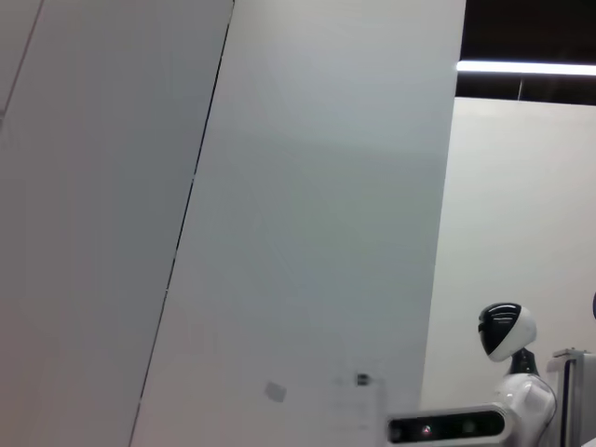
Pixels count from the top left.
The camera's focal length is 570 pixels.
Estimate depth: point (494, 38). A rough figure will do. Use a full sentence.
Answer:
The camera is separated from point (494, 38) by 3.69 m.
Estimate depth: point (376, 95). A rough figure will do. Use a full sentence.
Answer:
The camera is separated from point (376, 95) by 0.92 m.
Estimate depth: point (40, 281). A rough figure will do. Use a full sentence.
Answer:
The camera is separated from point (40, 281) by 0.61 m.
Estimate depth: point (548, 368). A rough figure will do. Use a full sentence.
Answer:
The camera is separated from point (548, 368) by 2.01 m.
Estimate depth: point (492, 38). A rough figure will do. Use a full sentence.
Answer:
The camera is separated from point (492, 38) by 3.70 m.
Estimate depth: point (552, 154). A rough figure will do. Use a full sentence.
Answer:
The camera is separated from point (552, 154) by 2.92 m.
